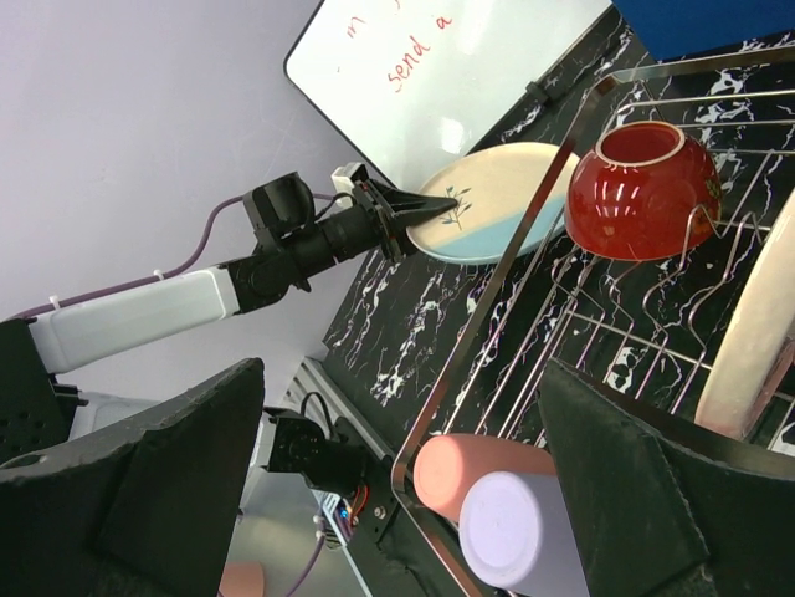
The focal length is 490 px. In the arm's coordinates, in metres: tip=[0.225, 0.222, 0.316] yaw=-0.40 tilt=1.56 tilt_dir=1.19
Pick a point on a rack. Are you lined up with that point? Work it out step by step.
Rack: at (586, 326)
Where the gripper would land if it went straight down: (759, 529)
Offset right in the picture ~ -0.066 m
Offset up in the picture ~ 0.192 m
Picture right, in the arm's axes = (cos(yaw), sin(yaw)) = (cos(-0.40), sin(-0.40)) = (0.921, -0.389)
Picture up, in the arm's axes = (-sin(yaw), cos(yaw)) = (0.389, 0.921)
Move = offset right * picture right + offset up * picture up = -0.066 * (0.921, -0.389) + 0.192 * (0.389, 0.921) = (0.014, 0.203) m
Goal = tip + move = (0.225, 0.222) + (0.014, 0.203) = (0.239, 0.425) m
Length of the move = sqrt(0.014**2 + 0.203**2) = 0.203 m
Lined up (within 0.02 m)? 0.203 >= 0.02, so no
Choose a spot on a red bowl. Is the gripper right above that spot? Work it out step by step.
Red bowl: at (639, 185)
Where the gripper would land if it went straight down: (759, 529)
Offset right in the picture ~ 0.049 m, ignoring height (the point only appears left of the landing spot because of the viewpoint)
Offset up in the picture ~ 0.195 m
Picture right, in the arm's axes = (cos(yaw), sin(yaw)) = (cos(-0.40), sin(-0.40)) = (0.921, -0.389)
Picture up, in the arm's axes = (-sin(yaw), cos(yaw)) = (0.389, 0.921)
Move = offset right * picture right + offset up * picture up = 0.049 * (0.921, -0.389) + 0.195 * (0.389, 0.921) = (0.121, 0.161) m
Goal = tip + move = (0.225, 0.222) + (0.121, 0.161) = (0.346, 0.383) m
Length of the move = sqrt(0.121**2 + 0.161**2) = 0.201 m
Lined up (within 0.02 m)? 0.201 >= 0.02, so no
